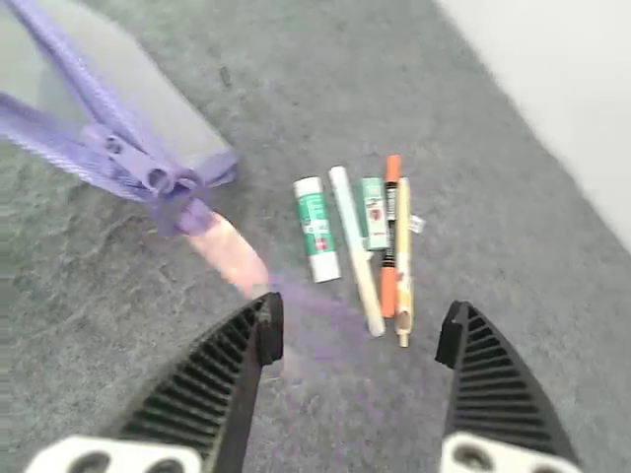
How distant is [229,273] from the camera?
328mm

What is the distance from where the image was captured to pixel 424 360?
0.37 meters

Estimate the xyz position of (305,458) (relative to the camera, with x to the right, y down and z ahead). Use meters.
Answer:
(-0.015, 0.161, 0.324)

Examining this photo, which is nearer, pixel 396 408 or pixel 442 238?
pixel 396 408

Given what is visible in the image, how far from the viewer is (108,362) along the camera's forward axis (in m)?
0.29

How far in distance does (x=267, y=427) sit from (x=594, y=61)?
1.349ft

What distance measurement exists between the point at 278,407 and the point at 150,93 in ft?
0.82

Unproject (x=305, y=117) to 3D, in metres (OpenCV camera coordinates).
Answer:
(-0.017, -0.101, 0.375)

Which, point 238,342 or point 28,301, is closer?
point 238,342

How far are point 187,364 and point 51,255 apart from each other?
0.803ft

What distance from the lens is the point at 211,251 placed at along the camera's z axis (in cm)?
32.5

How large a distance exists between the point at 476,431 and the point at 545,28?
0.43 metres

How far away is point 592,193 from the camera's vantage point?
1.567 ft

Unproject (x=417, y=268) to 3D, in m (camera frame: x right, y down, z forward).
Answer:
(0.080, 0.027, 0.388)

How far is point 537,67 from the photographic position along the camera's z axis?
429 mm

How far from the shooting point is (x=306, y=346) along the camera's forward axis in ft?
1.11

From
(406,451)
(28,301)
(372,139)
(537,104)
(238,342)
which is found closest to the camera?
(238,342)

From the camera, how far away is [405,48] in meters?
0.43

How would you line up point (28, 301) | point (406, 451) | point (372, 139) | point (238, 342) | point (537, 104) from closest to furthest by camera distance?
point (238, 342) → point (28, 301) → point (406, 451) → point (372, 139) → point (537, 104)

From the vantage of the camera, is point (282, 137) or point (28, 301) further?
point (282, 137)

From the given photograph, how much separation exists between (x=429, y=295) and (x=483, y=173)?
13.7 cm

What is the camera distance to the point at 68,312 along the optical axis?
0.29 metres

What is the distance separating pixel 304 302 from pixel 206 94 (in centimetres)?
17.9
